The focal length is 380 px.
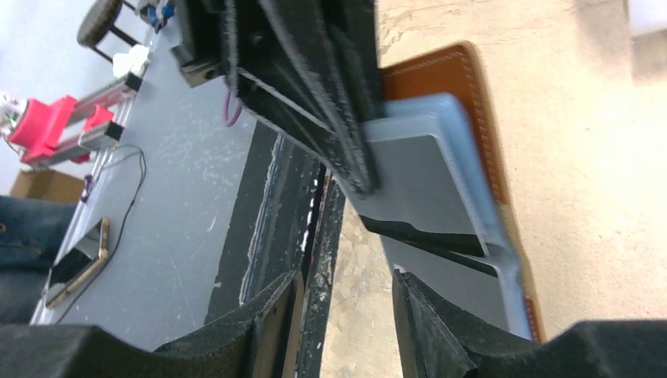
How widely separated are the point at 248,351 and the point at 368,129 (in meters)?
0.102

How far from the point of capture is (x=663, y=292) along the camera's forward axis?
176mm

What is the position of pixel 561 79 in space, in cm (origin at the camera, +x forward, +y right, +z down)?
(25.0, 15.7, -7.5)

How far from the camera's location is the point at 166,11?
0.780 metres

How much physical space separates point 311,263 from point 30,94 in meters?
2.656

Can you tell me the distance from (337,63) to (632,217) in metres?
0.183

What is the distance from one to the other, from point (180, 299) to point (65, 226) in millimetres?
777

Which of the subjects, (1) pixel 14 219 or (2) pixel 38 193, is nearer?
(1) pixel 14 219

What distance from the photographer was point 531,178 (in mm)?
238

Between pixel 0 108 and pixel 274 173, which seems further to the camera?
pixel 0 108

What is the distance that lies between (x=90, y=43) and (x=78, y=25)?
0.661 m

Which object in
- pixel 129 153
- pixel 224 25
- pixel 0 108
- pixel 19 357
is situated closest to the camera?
pixel 19 357

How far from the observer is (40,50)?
2.337 meters

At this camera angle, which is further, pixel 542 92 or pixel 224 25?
pixel 542 92

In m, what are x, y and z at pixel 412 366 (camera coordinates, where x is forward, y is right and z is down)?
(0.115, 0.025, 0.056)

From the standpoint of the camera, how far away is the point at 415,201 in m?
0.156

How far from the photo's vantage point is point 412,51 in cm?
34.9

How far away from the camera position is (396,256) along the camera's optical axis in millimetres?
200

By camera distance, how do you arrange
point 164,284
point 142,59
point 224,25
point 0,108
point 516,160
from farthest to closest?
point 0,108, point 142,59, point 164,284, point 516,160, point 224,25

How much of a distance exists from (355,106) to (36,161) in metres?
1.022

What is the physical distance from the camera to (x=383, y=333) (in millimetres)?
261

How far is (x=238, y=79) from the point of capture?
0.168 metres

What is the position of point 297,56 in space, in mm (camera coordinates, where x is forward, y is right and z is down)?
(133, -12, -46)
